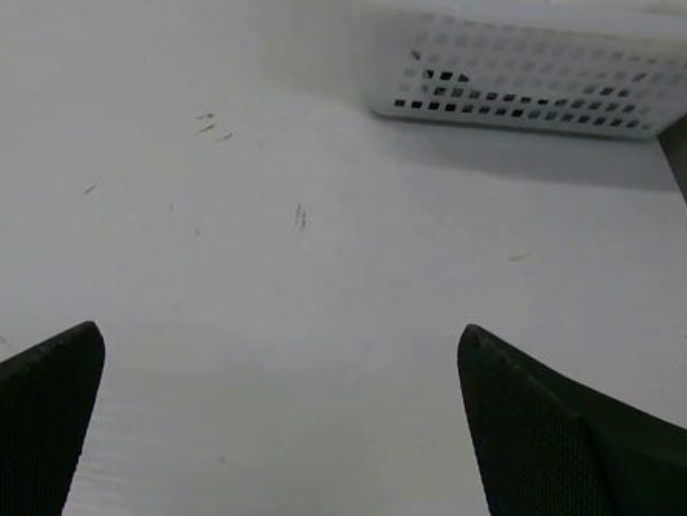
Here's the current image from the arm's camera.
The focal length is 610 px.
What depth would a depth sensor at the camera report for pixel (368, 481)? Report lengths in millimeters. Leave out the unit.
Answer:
251
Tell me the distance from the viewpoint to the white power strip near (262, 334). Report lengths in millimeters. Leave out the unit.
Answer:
not in this picture
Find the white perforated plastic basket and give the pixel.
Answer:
(536, 70)
